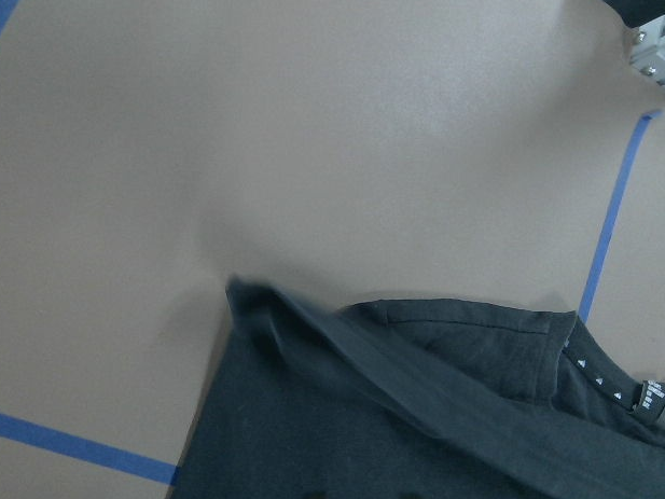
(1) what is distance of the point at [420, 241] to the camera
Measure in inches. No need to be exact. Number only.
Solution: 12
(2) what is distance of the point at [167, 241] to the camera
Measure in inches. No need to be exact. Number only.
Solution: 10
(3) what is distance of the point at [344, 61] to the camera
Measure in inches. No need to be exact. Number only.
Solution: 12
